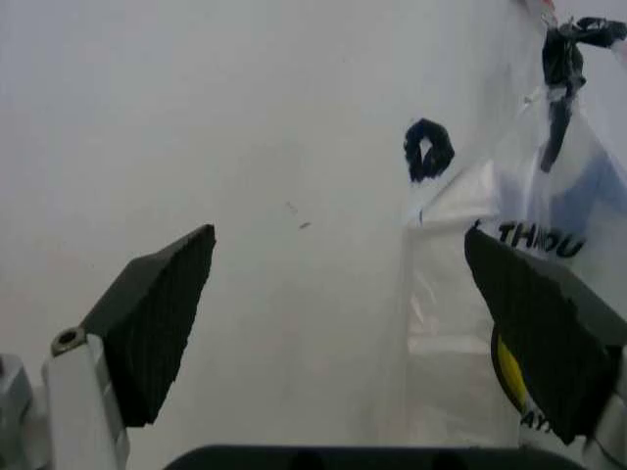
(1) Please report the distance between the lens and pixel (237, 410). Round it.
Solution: about 34 cm
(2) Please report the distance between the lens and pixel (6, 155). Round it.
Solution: about 27 cm
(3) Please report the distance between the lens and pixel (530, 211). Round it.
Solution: about 34 cm
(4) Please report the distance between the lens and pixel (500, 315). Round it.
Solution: about 10 cm
